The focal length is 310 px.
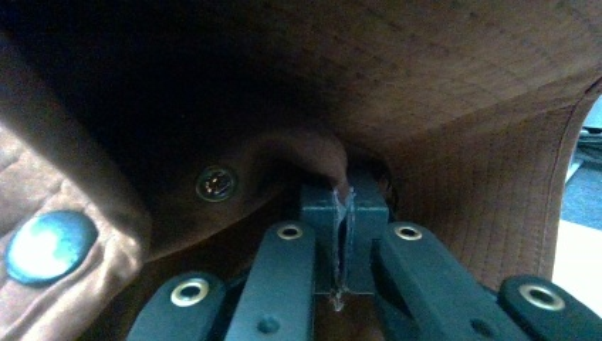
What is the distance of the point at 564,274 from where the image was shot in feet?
1.22

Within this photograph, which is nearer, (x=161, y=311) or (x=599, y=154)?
(x=161, y=311)

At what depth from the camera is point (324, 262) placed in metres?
0.09

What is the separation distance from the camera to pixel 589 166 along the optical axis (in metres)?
1.52

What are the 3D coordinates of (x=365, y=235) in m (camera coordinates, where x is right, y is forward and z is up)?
(0.019, 0.090, -0.019)

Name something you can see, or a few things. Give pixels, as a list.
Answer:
- snap button (216, 183)

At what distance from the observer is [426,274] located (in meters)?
0.06

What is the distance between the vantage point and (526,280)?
63mm

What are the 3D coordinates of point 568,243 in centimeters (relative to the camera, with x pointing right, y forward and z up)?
(35.8, 40.9, -9.8)

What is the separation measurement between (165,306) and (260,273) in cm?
1.9

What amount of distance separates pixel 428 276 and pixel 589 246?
1.607ft

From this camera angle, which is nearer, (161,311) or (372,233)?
(161,311)

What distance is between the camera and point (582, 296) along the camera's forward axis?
344 millimetres

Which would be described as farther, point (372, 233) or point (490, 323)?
point (372, 233)

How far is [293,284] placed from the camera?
0.06 meters

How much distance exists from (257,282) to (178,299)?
1.6 centimetres

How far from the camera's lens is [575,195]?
1.37 m
